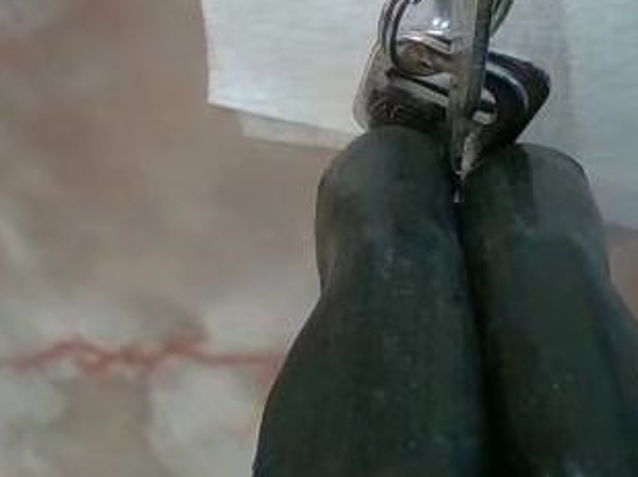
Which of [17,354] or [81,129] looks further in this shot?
[17,354]

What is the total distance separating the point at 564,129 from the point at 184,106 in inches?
2.80

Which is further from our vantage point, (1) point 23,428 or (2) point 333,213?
(1) point 23,428

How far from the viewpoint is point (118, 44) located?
156 mm

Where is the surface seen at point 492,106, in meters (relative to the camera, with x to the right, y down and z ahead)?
(0.022, -0.016, 0.103)

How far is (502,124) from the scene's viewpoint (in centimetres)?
10.3

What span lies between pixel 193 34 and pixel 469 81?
64 millimetres

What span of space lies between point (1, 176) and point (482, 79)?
131 mm

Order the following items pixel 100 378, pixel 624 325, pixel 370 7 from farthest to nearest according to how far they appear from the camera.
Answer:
pixel 100 378 → pixel 370 7 → pixel 624 325

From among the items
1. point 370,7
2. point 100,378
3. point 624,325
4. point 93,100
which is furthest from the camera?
point 100,378

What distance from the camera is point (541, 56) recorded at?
119 mm

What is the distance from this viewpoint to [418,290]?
6.7 centimetres

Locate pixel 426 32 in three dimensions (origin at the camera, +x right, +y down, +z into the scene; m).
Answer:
(0.014, -0.028, 0.110)

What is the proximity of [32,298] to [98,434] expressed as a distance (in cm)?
4.8

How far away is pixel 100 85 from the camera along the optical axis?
0.16 metres

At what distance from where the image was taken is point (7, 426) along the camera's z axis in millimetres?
265

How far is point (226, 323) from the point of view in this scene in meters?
0.19

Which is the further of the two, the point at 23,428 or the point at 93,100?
the point at 23,428

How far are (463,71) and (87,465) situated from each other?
0.20 metres

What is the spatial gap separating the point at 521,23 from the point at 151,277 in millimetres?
107

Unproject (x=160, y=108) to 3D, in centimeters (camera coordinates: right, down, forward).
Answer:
(-3.0, -2.5, 16.1)

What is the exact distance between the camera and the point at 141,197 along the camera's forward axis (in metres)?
0.18

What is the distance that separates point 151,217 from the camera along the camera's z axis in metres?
0.18
